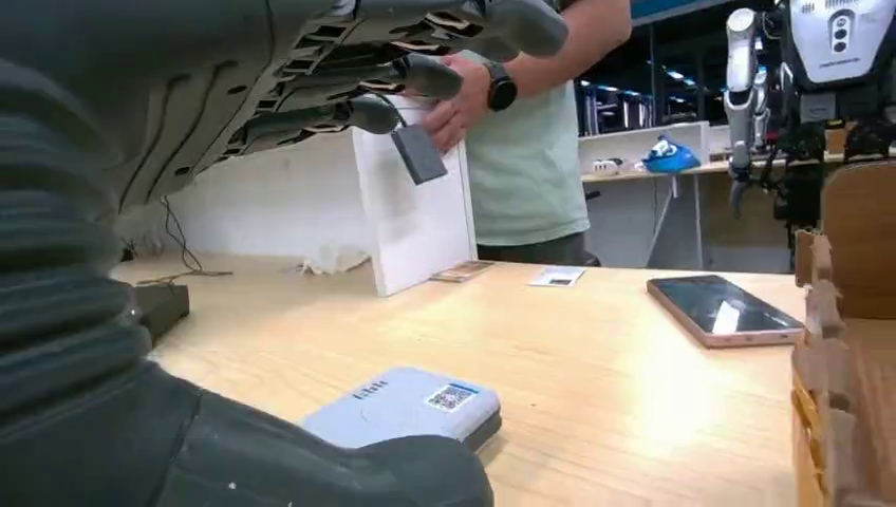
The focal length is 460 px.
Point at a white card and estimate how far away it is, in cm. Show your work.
Position in the image: (558, 275)
Edges: (536, 276), (579, 276)
Span in the image = 579 - 536 = 43 px
True span ~ 5.3 cm
Depth = focal length * true span / span in the image = 460 * 5.3 / 43 = 56.7 cm
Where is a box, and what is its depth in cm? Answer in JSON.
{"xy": [847, 237], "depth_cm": 17.3}
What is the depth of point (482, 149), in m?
0.74
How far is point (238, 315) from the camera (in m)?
0.57
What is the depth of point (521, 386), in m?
0.32
